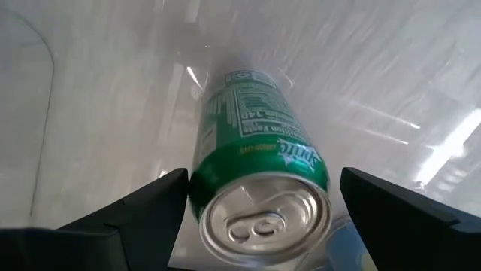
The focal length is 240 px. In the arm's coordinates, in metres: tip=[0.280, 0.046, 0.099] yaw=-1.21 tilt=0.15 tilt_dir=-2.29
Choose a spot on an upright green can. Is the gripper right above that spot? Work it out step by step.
Upright green can: pixel (258, 203)
Spot straight below the gripper: (267, 177)
Offset right in the picture: about -0.006 m
Offset up in the picture: about 0.001 m
Picture right, in the arm's axes = (cos(yaw), sin(yaw)) = (cos(-1.21), sin(-1.21)) = (0.353, -0.936)
Picture up, in the arm's axes = (-sin(yaw), cos(yaw)) = (0.936, 0.353)
Move = offset right * picture right + offset up * picture up = -0.006 * (0.353, -0.936) + 0.001 * (0.936, 0.353) = (-0.001, 0.006) m
Target = tip + move = (0.280, 0.046) + (-0.001, 0.006) = (0.279, 0.052) m
Length of the move = sqrt((-0.001)^2 + 0.006^2) = 0.006 m
Lined up (within 0.02 m)? 0.006 < 0.02, so yes
